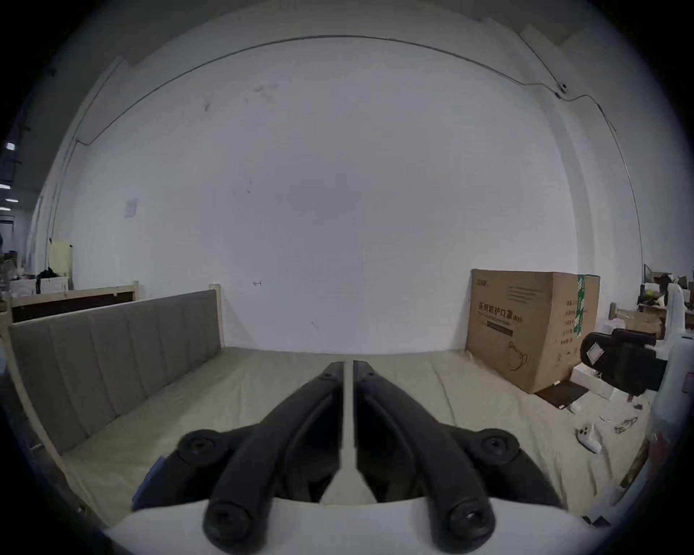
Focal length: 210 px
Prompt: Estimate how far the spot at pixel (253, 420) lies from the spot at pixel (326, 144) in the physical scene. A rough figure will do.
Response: 137 centimeters.

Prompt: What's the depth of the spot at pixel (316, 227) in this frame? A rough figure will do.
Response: 108 centimeters.

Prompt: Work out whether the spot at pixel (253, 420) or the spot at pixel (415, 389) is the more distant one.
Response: The spot at pixel (415, 389).

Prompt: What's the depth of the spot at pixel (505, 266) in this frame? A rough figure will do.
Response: 109 centimeters.

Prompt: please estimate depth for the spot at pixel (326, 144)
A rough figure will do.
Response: 105 centimeters.

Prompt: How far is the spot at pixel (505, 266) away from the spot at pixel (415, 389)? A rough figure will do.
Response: 101 centimeters.

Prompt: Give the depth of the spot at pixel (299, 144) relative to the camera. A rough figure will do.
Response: 105 centimeters.

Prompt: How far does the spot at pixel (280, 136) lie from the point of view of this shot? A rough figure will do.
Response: 105 centimeters.

